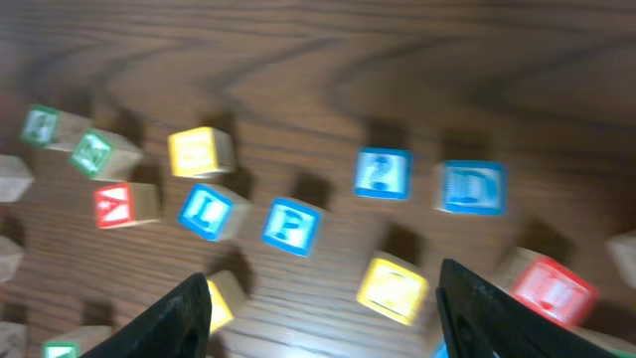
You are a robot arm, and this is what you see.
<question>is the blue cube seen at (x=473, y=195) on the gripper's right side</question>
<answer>Yep</answer>
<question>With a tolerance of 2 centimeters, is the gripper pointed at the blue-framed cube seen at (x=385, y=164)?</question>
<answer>Nope</answer>
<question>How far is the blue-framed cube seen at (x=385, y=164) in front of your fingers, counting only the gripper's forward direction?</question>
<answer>Something like 10.9 centimeters.</answer>
